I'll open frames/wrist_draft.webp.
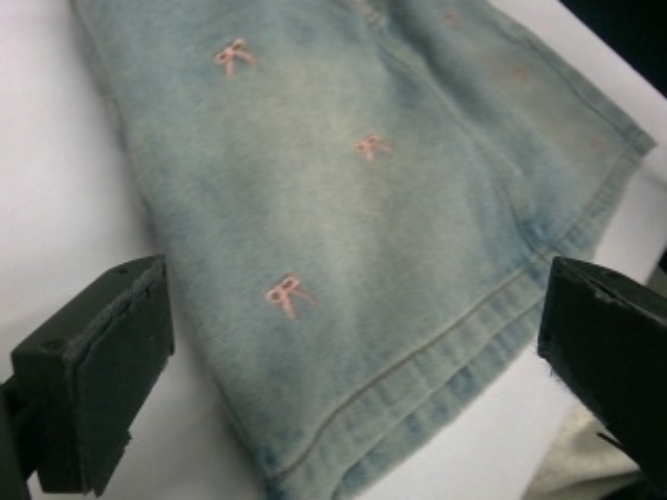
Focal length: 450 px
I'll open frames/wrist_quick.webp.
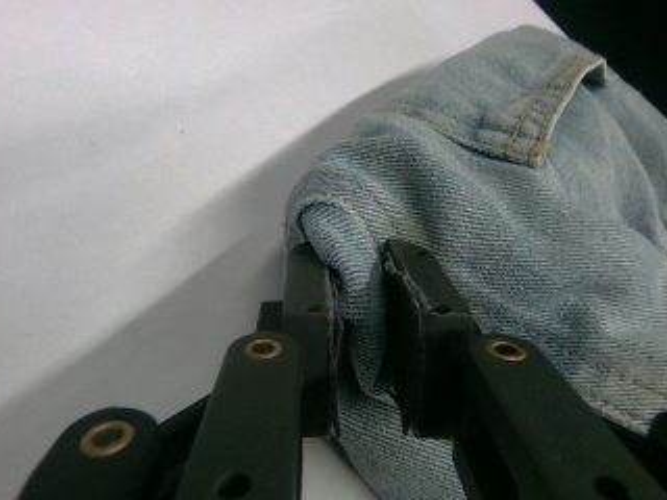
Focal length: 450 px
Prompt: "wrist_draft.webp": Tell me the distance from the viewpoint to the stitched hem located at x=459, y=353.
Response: 0.203 m.

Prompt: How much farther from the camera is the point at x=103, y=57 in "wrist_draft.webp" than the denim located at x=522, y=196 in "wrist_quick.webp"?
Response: 0.078 m.

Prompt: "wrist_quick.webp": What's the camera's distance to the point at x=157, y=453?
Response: 0.055 m.

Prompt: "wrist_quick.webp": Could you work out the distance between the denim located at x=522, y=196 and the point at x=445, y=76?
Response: 0.050 m.

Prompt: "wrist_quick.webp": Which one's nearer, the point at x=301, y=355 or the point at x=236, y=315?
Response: The point at x=301, y=355.

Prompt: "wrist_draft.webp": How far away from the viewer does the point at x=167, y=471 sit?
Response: 0.135 m.

